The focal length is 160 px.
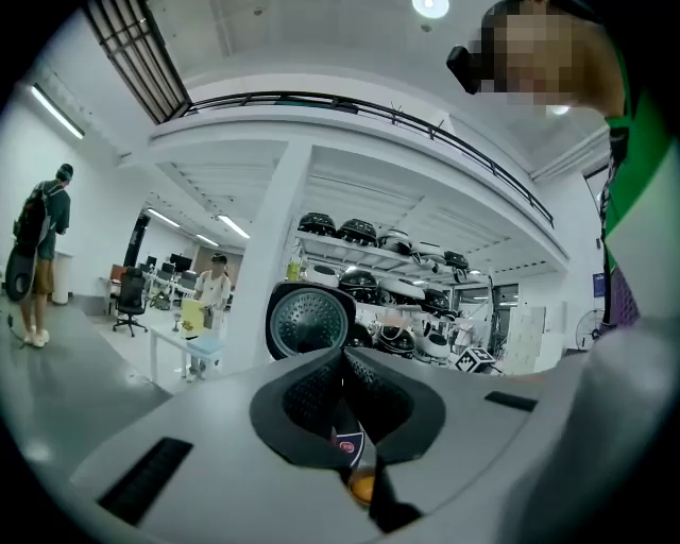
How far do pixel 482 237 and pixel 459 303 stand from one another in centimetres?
369.1

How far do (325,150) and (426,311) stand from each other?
1.646m

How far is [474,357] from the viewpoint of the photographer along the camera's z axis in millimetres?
305

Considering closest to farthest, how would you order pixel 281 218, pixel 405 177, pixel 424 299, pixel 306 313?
pixel 306 313 → pixel 281 218 → pixel 424 299 → pixel 405 177

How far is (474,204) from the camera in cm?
139.6

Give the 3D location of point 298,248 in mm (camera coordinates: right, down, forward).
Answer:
(-400, -231, 1495)

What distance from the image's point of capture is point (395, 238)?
4.043 ft

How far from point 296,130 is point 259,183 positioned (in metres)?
1.352

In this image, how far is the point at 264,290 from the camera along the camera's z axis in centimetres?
95.1

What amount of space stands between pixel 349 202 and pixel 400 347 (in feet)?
7.043

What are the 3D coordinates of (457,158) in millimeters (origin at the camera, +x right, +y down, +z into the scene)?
(1217, -1179, 1241)

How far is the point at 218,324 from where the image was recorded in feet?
4.616

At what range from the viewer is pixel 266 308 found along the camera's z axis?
977 millimetres

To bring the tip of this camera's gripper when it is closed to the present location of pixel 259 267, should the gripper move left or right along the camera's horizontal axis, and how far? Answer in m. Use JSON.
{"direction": "left", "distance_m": 0.521}

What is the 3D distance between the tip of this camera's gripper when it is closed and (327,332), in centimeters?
40.1

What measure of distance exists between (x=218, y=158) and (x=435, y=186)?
8.424ft

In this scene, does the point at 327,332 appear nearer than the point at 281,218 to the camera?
Yes

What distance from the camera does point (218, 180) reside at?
7.038 feet

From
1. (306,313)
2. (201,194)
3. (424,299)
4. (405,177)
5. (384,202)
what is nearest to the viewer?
(306,313)

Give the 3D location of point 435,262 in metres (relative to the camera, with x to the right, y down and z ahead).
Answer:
(0.766, -0.075, 1.186)

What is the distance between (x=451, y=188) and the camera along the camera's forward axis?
1311 millimetres

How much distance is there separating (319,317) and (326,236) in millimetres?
810

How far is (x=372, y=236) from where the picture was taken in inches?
46.98

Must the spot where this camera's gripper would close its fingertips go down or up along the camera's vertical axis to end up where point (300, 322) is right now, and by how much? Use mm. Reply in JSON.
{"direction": "down", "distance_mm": 100}

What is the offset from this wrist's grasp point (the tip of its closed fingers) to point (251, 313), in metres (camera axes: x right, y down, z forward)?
(-0.565, 0.209, 0.810)

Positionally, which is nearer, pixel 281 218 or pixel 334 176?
pixel 281 218

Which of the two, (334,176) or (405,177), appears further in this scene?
(334,176)
